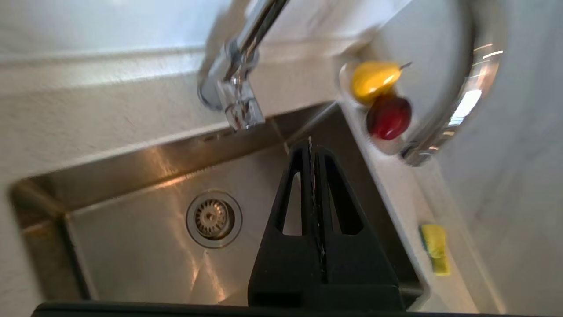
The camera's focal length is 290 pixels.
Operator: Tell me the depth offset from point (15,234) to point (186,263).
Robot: That's about 10.7 inches.
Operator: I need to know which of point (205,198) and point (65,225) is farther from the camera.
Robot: Point (205,198), it's more distant.
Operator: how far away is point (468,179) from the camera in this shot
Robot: Estimated at 20.8 inches.
